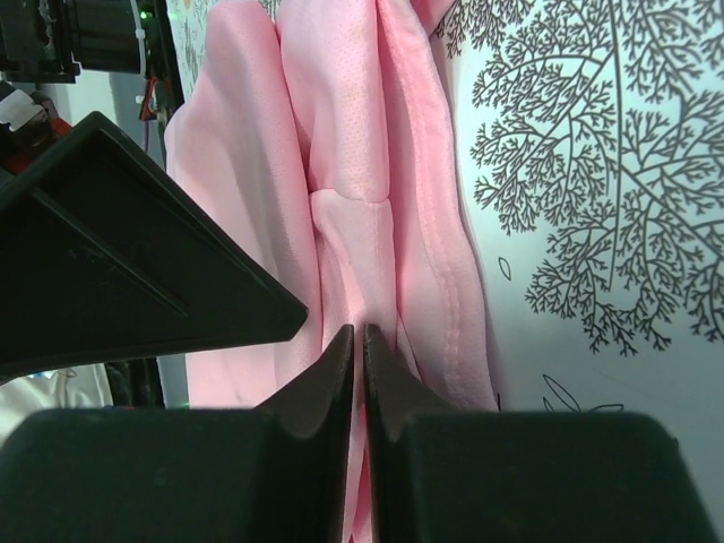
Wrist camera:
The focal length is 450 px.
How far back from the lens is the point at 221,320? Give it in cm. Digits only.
12.8

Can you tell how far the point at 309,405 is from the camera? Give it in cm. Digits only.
8.2

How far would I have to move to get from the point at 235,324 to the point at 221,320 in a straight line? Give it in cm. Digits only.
0.4

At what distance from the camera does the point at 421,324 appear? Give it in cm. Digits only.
12.2

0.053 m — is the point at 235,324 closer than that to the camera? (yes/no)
no

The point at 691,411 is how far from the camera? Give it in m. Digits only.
0.073

